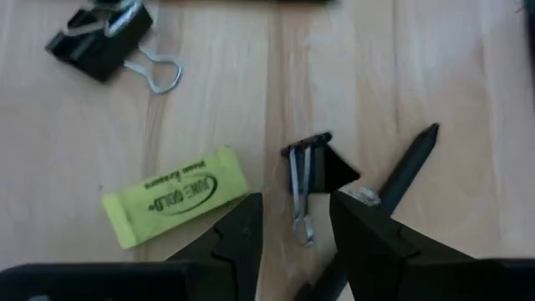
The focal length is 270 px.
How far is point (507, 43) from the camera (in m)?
0.173
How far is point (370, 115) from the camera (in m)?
0.132
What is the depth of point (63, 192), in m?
0.090
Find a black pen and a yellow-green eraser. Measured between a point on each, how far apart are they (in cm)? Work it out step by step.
Black pen: pixel (405, 170), depth ≈ 12.6 cm
Yellow-green eraser: pixel (175, 198), depth ≈ 9.4 cm
Difference in the image plane ≈ 9.6 cm
Depth difference = 12.6 − 9.4 = 3.2 cm
Total distance = √(difference in the image plane² + depth difference²) = √(9.6² + 3.2²) = 10.1 cm
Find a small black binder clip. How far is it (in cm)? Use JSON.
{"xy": [311, 170], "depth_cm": 9.7}
